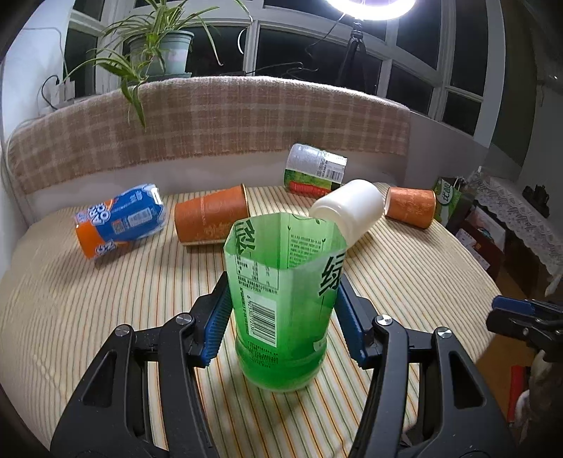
Operator: If a scanner swept across the photo starting from its right edge, which would it reach first, the orange cup at 204,220 or the white cup at 354,205?
Robot: The white cup
Operator: Suppose each object is pasted where the other one was. Is the orange cup at 204,220 now to the left or right of the white cup at 354,205?
Robot: Right
